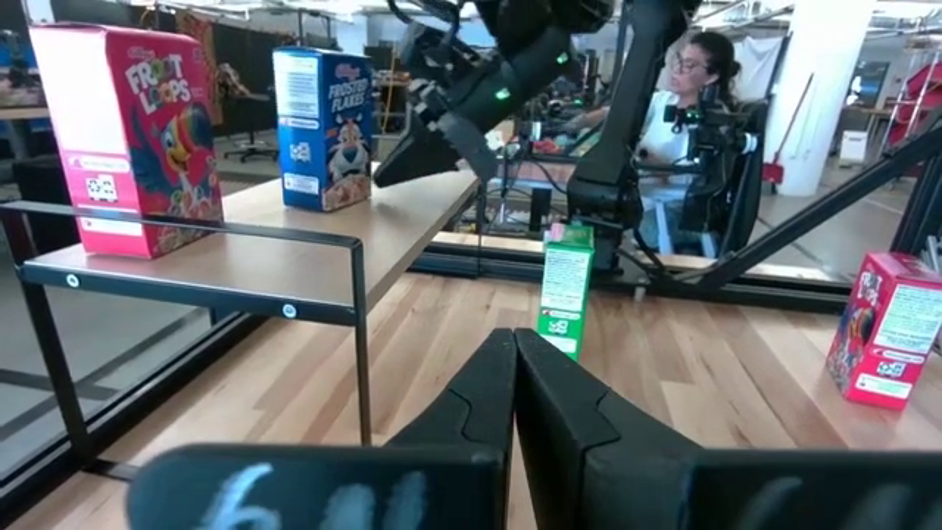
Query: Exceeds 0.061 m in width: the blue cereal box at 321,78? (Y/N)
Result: Y
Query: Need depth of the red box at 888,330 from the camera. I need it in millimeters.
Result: approximately 400 mm
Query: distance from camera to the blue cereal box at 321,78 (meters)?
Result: approximately 0.359 m
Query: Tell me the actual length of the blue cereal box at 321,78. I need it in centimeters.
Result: approximately 12.2 cm
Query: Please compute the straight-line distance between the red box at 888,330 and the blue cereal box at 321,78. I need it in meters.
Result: approximately 0.508 m
